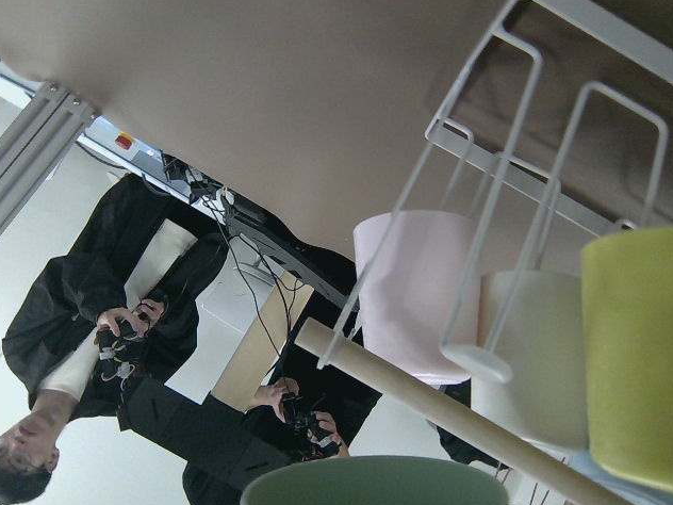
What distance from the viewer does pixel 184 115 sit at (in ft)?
1.736

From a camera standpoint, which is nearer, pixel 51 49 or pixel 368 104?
pixel 368 104

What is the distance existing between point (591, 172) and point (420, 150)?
119 mm

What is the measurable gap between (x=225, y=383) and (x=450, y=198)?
94.5cm

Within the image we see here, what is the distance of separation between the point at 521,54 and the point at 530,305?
126mm

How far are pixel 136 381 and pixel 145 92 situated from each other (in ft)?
2.733

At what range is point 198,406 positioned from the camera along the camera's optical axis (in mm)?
1170

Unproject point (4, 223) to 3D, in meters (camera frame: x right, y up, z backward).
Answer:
(-0.395, 0.035, -0.587)

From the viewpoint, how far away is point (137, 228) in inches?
57.30

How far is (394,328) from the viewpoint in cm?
24.8

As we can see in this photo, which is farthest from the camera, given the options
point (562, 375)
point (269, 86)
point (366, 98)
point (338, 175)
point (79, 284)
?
point (79, 284)

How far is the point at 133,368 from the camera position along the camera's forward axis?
1.191 metres

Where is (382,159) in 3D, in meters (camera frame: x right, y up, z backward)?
(0.038, 0.076, -0.406)

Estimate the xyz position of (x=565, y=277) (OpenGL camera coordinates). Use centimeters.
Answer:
(11.7, -1.3, -25.3)

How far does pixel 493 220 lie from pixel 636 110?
0.183m

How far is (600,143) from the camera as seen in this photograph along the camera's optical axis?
0.273m

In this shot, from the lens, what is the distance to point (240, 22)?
0.338 m

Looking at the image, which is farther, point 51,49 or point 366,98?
point 51,49

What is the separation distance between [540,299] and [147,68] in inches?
16.16

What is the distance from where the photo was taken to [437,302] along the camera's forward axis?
250mm

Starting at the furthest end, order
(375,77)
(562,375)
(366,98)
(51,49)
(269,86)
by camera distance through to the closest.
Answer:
(51,49) > (269,86) > (366,98) > (375,77) > (562,375)

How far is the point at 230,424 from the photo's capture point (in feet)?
3.866

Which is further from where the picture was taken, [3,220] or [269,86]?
[3,220]
